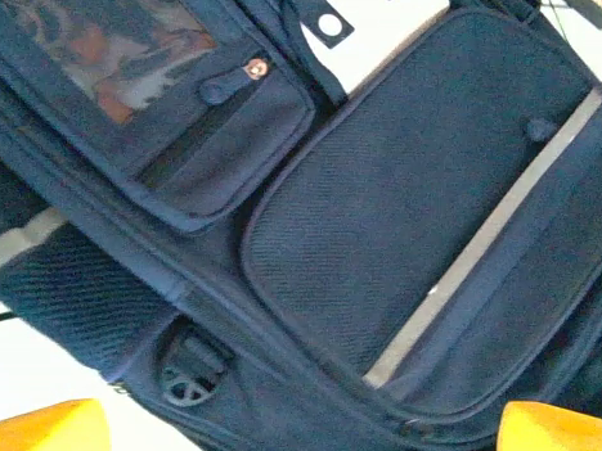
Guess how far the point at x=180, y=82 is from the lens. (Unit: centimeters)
25.8 cm.
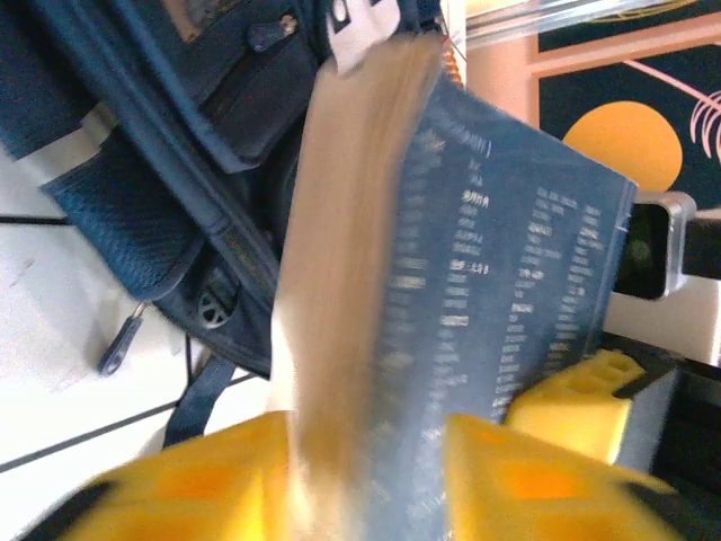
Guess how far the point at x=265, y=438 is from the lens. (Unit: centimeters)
7.7 cm.
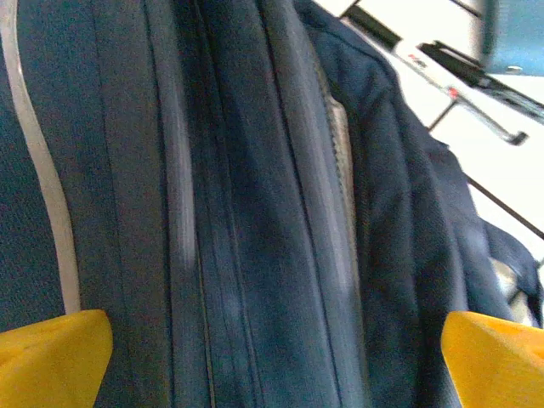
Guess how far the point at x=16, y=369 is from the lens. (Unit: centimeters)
6.3 cm.
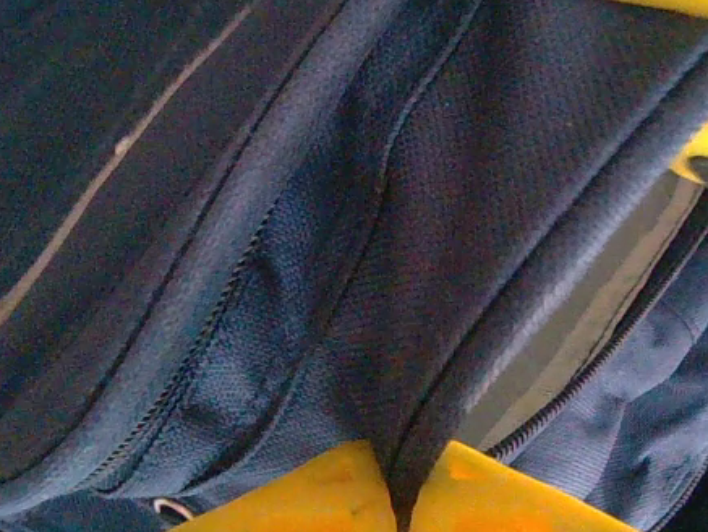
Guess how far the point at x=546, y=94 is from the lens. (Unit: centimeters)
7.3 cm.
